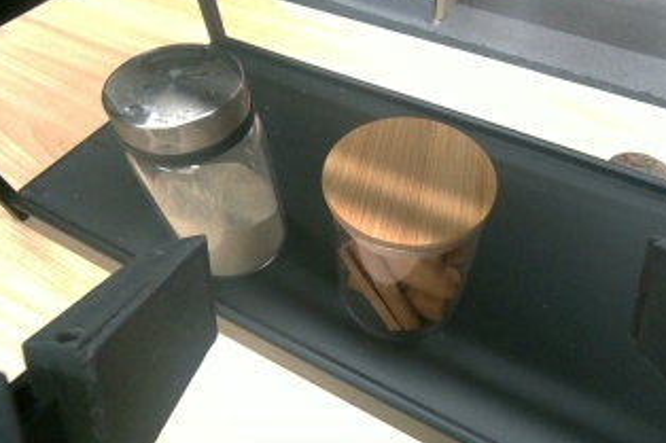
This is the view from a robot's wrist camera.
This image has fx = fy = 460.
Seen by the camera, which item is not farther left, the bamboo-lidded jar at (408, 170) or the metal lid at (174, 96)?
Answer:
the bamboo-lidded jar
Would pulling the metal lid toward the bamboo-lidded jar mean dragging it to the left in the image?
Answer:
no
